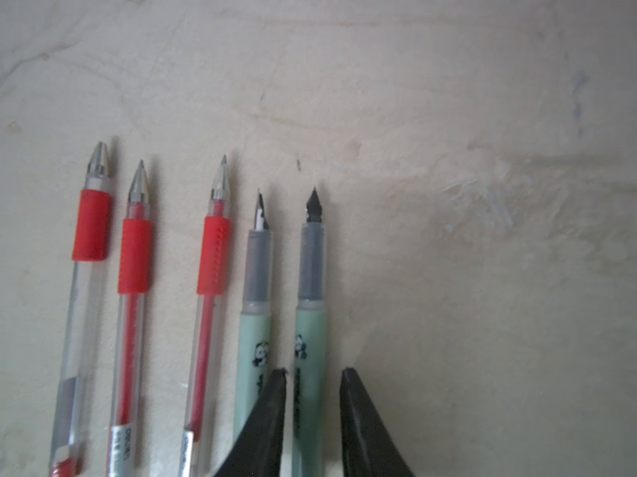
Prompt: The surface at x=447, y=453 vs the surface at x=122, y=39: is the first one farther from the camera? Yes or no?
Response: no

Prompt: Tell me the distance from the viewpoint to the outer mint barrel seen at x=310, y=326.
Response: 99 mm

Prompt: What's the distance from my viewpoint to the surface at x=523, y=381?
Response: 98 mm

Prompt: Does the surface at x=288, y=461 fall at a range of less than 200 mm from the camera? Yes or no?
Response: yes

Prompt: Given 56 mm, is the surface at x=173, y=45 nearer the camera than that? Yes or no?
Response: no

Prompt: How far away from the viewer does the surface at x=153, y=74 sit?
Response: 132 mm

